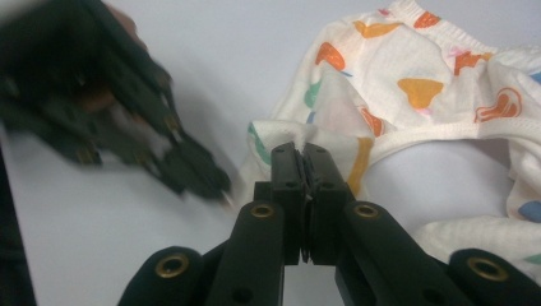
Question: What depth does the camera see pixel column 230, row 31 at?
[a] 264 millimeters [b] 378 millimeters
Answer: a

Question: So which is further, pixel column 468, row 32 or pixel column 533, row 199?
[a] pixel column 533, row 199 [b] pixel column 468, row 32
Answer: b

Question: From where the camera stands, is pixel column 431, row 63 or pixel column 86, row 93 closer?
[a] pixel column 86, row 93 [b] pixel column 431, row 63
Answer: a

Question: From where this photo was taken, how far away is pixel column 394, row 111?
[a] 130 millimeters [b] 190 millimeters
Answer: b

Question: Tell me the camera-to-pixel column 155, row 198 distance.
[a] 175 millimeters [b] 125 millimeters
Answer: a

